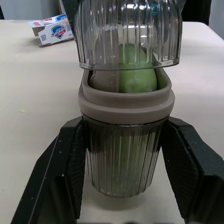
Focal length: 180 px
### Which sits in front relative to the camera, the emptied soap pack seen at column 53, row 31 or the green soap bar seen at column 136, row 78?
green soap bar

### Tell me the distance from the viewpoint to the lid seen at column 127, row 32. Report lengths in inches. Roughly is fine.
3

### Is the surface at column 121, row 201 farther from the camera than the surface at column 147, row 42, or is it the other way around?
surface at column 121, row 201

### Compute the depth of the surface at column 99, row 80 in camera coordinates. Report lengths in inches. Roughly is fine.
3

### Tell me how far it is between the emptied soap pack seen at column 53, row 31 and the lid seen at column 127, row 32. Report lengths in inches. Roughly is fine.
13

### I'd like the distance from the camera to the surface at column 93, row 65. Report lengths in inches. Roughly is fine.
3

